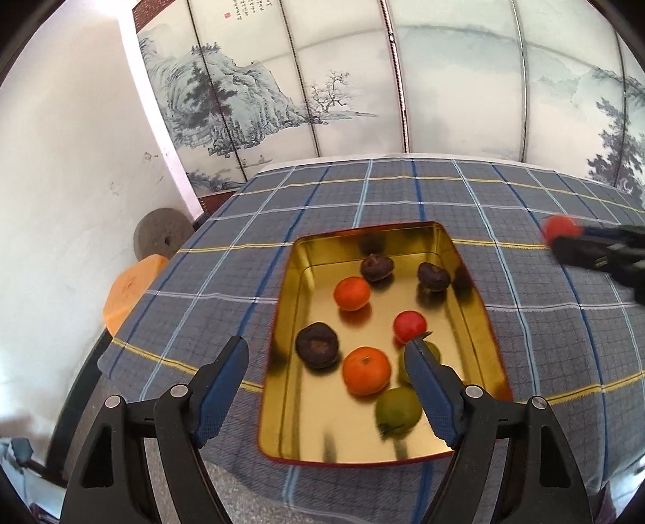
Am I right that the tin at 292,364 is closer to the camera than the round stone disc at 163,240, or not? (Y/N)

Y

For this image, determine the depth of the spot at pixel 272,66. No need to be exact. Spell it out.

ninety-four centimetres

In this picture, how far from the camera is the spot at pixel 335,450? No need to be exact. Spell it out.

sixteen centimetres

If you stretched a string from the tin at 292,364 straight to the round stone disc at 163,240, how long would it be? No need to be exact. Spell it out.

one hundred fifty-seven centimetres

